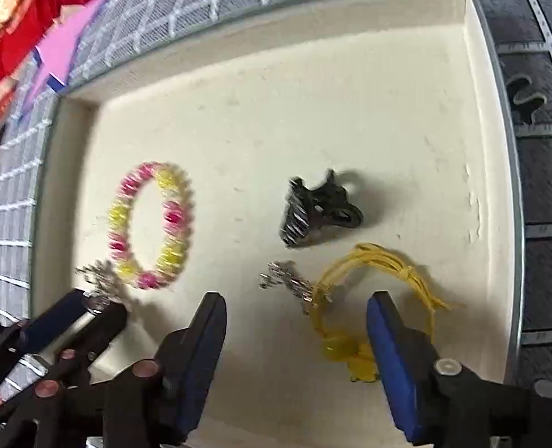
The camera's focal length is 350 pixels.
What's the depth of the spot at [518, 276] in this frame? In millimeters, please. roughly 88 mm
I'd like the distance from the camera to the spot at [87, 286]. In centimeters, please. roughly 22 cm
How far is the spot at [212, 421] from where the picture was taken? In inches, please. roughly 6 in
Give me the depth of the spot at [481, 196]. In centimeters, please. roughly 12 cm
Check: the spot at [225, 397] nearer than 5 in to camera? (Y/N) N
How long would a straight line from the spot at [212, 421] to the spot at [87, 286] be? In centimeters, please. roughly 13 cm
